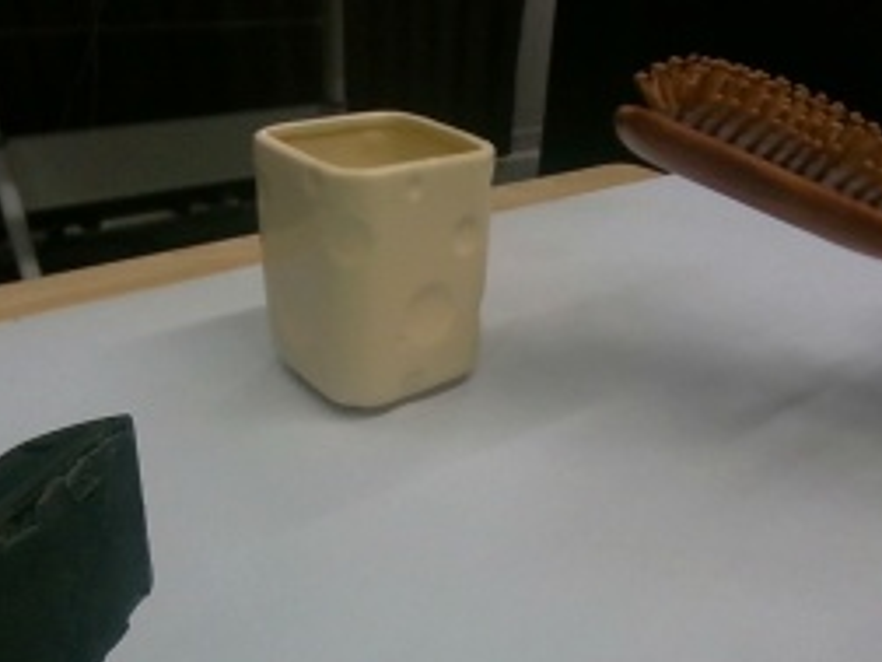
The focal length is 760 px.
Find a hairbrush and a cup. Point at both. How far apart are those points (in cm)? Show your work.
Hairbrush: pixel (729, 127), depth ≈ 29.6 cm
Cup: pixel (372, 180), depth ≈ 28.2 cm
Offset across the image ≈ 14.0 cm
Depth offset = 29.6 - 28.2 = 1.4 cm
Straight-line distance = sqrt(offset across the image^2 + depth offset^2) = sqrt(14.0^2 + 1.4^2) = 14.1 cm
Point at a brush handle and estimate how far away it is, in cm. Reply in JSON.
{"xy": [687, 152], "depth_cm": 29.3}
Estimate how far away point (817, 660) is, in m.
0.24
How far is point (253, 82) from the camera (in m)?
1.78
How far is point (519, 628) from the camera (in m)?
0.25
